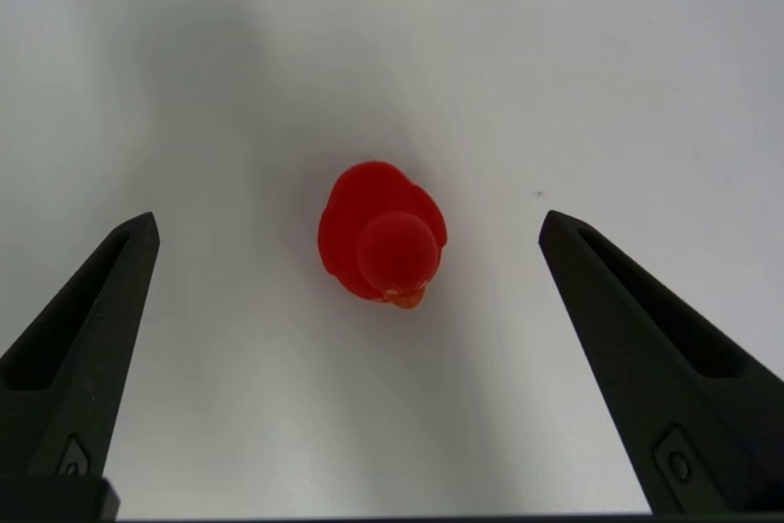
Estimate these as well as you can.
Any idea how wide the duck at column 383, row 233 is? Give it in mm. 45
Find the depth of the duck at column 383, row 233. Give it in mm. 169
